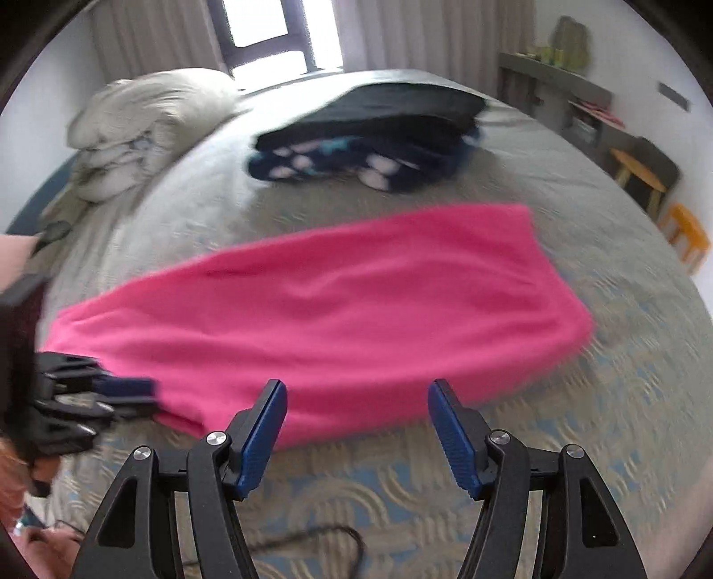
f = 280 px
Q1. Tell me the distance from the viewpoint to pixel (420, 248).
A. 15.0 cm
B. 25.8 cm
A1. B. 25.8 cm

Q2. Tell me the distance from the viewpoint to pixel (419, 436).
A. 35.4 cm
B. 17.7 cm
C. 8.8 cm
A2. B. 17.7 cm

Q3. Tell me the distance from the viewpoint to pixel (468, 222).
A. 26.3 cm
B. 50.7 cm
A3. A. 26.3 cm

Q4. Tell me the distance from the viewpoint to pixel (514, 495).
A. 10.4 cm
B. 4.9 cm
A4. B. 4.9 cm

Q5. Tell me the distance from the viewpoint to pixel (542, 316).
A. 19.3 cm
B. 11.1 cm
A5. A. 19.3 cm

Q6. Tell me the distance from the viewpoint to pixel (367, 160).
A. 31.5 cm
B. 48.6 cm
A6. A. 31.5 cm

